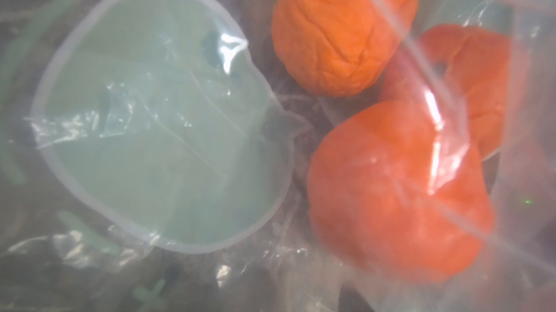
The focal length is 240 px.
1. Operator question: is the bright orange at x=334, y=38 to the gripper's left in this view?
no
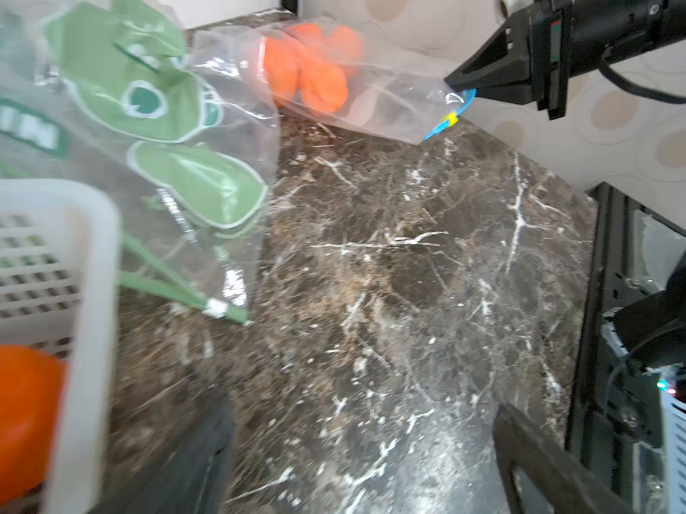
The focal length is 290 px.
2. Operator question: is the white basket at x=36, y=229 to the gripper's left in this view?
yes
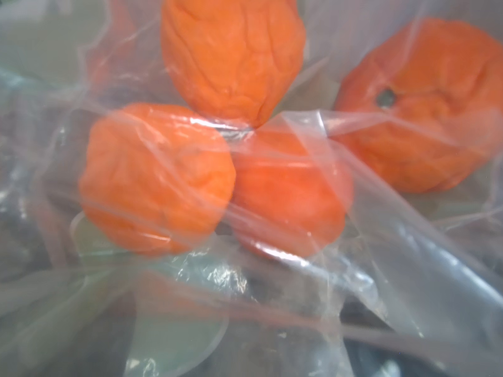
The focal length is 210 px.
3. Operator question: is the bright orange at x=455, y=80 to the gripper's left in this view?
no
